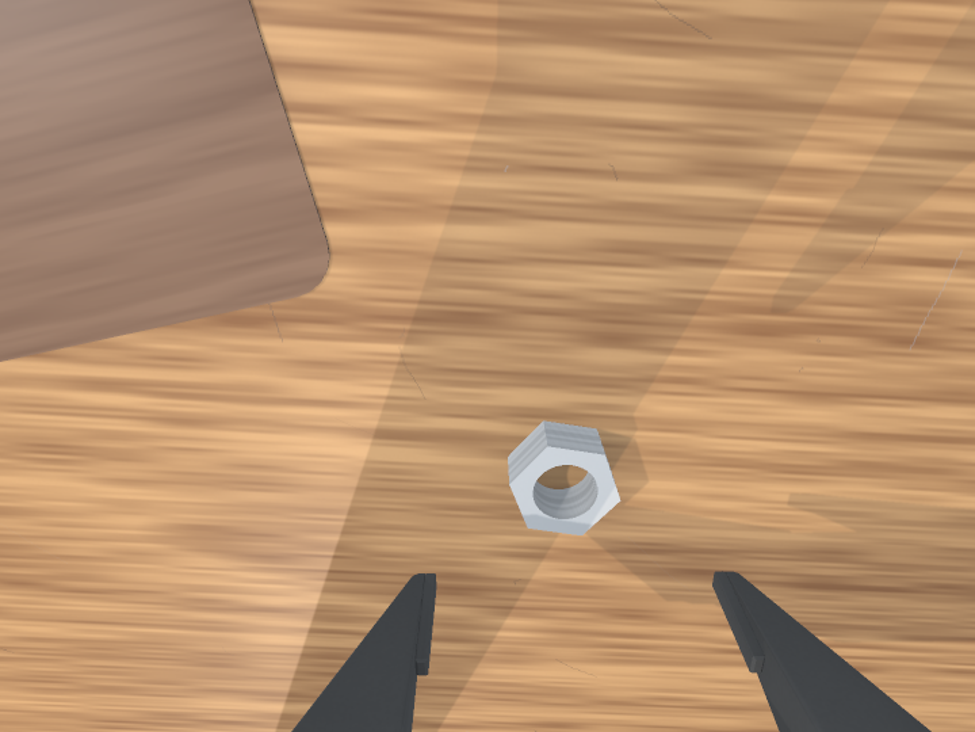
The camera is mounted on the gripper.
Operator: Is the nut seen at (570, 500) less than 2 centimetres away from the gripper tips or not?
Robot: no
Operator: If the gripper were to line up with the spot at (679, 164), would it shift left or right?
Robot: right
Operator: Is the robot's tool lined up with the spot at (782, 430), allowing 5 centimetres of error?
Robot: no
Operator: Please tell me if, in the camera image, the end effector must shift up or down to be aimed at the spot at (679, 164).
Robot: up
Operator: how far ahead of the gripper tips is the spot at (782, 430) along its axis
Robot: ~4.5 centimetres
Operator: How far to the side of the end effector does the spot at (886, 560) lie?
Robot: right: 10.1 centimetres
